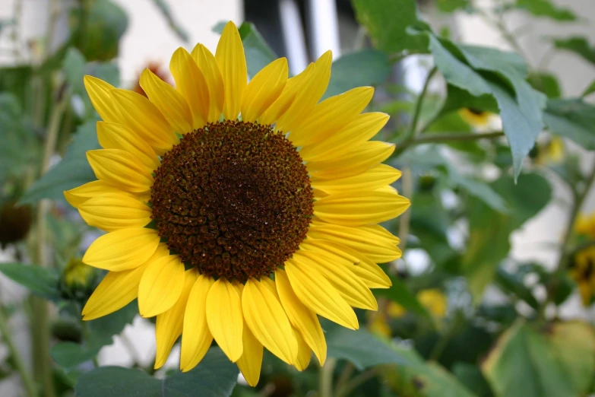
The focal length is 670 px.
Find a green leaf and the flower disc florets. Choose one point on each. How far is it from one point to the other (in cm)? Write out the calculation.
Green leaf: pixel (172, 385), depth ≈ 31.1 cm
Flower disc florets: pixel (232, 200), depth ≈ 33.4 cm
Gap in the image plane ≈ 8.9 cm
Depth gap = 33.4 - 31.1 = 2.3 cm
Straight-line distance = sqrt(gap in the image plane^2 + depth gap^2) = sqrt(8.9^2 + 2.3^2) = 9.2 cm
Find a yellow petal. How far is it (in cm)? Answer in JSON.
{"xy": [172, 321], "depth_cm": 29.6}
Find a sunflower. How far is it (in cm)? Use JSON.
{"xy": [238, 208], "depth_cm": 33.6}
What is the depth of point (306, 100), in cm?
32.6
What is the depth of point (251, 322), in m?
0.307
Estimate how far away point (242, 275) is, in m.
0.330
